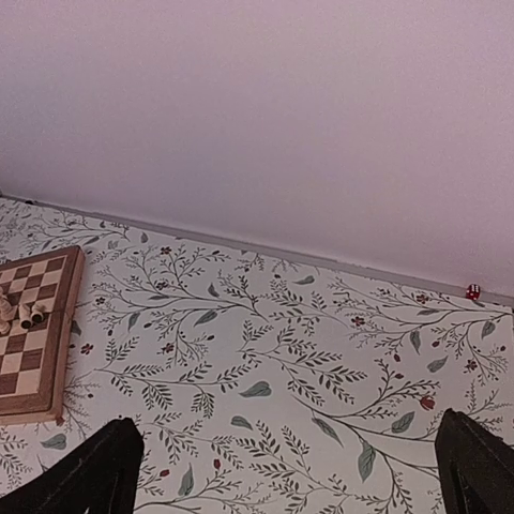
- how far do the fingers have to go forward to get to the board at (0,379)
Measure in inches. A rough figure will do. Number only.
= 7
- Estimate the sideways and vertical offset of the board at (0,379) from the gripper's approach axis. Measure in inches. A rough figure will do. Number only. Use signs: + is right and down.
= (-13, 7)
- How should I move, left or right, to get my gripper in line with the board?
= left
